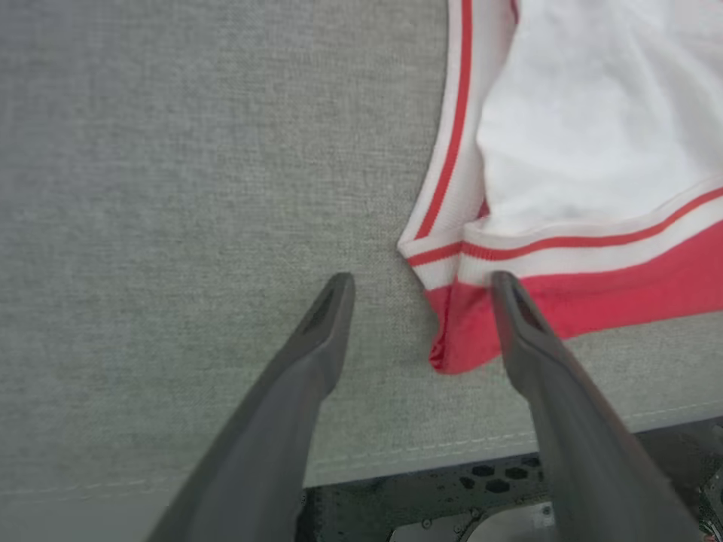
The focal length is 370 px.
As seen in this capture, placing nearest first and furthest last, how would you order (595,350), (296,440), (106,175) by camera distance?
(296,440) < (106,175) < (595,350)

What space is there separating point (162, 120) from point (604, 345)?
170mm

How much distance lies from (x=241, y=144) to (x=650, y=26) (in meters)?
0.148

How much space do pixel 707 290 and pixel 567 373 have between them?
4.67 inches

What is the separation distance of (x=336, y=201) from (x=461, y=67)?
0.061 metres

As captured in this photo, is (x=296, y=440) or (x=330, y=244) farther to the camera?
(x=330, y=244)

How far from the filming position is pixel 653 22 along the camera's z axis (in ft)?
0.375

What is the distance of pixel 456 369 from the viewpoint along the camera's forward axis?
121 millimetres

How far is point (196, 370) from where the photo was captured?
0.383 feet

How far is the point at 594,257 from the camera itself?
117mm

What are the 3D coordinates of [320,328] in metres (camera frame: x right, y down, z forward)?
(-0.009, 0.013, 0.087)

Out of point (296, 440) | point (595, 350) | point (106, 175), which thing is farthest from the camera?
point (595, 350)

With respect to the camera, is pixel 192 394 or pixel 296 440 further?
pixel 192 394

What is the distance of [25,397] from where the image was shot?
0.369ft

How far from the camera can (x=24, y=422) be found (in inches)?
4.45

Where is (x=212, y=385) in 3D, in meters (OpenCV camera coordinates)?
(-0.045, 0.034, 0.118)

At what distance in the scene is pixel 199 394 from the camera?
11.8cm

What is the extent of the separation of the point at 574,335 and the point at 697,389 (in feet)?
0.240

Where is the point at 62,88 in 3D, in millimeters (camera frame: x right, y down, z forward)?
(-82, -50, 106)

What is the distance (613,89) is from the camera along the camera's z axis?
11.6 cm

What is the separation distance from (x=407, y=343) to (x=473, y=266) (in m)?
0.034

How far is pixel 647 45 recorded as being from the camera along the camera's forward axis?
115 millimetres

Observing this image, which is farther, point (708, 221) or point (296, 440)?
point (708, 221)
